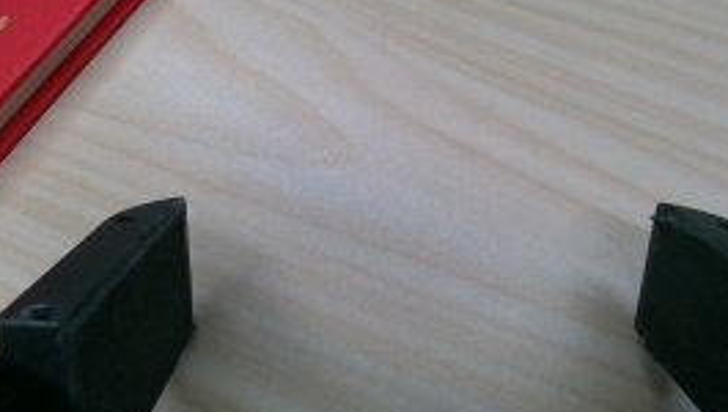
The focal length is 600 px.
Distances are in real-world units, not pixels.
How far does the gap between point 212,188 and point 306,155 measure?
0.019 meters

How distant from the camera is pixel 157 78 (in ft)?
0.418

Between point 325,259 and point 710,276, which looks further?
point 325,259

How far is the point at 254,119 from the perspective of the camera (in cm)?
12.2

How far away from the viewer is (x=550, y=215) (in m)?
0.113

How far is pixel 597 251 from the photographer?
10.9 centimetres

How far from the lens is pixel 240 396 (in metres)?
0.096

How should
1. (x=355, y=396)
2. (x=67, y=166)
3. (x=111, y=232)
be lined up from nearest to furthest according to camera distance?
(x=111, y=232), (x=355, y=396), (x=67, y=166)

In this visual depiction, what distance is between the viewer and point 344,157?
11.8cm

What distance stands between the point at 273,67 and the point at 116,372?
3.16 inches

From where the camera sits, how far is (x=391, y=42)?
133 mm

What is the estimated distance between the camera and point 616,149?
4.71 inches

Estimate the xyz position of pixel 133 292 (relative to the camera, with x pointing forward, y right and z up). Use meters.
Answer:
(0.069, -0.027, -0.010)

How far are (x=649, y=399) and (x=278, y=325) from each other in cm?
6.2

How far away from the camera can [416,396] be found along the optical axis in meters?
0.097

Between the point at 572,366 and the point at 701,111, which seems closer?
the point at 572,366

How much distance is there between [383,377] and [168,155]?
0.060 metres

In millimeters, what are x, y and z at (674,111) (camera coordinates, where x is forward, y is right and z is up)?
(125, 65, 20)

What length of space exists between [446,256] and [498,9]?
0.211 ft

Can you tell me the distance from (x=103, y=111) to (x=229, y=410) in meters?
0.068

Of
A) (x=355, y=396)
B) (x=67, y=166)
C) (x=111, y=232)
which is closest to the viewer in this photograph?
(x=111, y=232)

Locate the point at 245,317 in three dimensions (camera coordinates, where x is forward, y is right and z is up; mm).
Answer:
(103, -20, -19)

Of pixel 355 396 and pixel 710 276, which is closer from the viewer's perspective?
pixel 710 276
